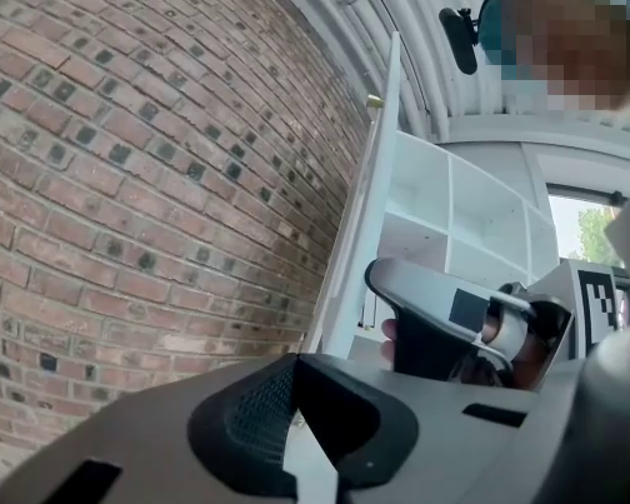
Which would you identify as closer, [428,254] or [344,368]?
[344,368]

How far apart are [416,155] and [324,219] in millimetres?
439

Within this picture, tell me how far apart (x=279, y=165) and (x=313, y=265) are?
15.75 inches

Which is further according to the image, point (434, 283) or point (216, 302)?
point (216, 302)

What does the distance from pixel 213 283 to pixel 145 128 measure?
403mm

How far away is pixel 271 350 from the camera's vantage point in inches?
24.55

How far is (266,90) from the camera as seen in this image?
1.640 feet

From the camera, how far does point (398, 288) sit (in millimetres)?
110

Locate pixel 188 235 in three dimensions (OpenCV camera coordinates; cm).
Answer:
(-29.4, -4.0, 38.5)

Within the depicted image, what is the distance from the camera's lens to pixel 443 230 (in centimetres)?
48.0

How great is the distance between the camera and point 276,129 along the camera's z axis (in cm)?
55.5

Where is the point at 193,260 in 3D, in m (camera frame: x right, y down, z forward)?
(-0.290, 0.020, 0.399)

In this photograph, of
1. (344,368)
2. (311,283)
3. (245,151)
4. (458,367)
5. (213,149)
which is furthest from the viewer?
(311,283)

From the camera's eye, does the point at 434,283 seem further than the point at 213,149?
No

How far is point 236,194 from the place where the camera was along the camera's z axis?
475 millimetres

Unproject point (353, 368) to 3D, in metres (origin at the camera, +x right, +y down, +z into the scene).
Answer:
(0.020, 0.058, 0.085)

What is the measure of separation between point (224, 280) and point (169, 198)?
24.7cm

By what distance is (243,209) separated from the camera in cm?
49.6

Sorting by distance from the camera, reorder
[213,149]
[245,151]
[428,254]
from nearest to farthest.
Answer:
[213,149] < [245,151] < [428,254]

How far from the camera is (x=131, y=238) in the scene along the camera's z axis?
0.288 meters

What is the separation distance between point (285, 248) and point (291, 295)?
181 millimetres

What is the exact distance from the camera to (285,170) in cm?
60.4

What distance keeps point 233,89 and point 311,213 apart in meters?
0.495
